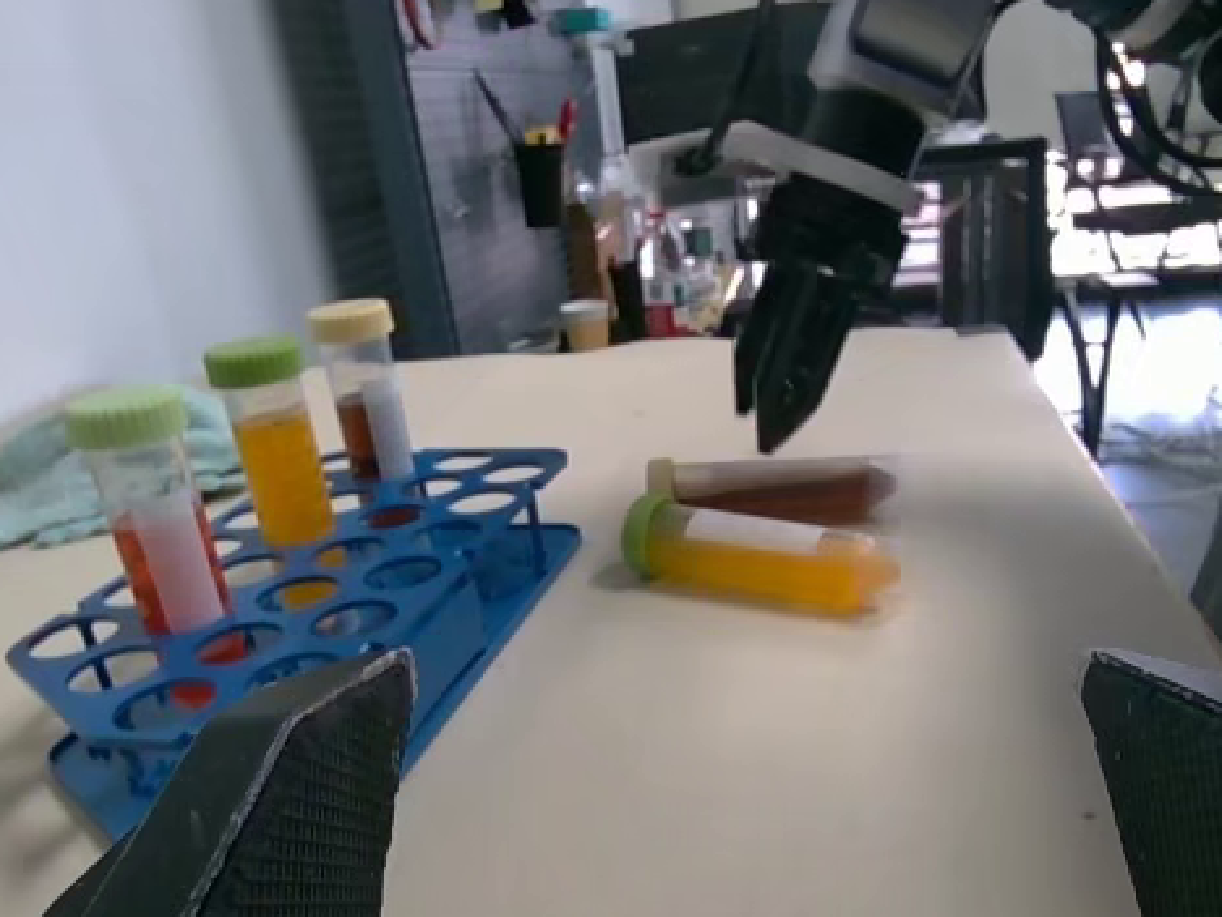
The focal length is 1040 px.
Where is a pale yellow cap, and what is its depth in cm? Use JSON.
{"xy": [345, 320], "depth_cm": 42.2}
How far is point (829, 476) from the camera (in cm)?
46.6
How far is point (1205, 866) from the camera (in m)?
0.08
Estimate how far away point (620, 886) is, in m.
0.27
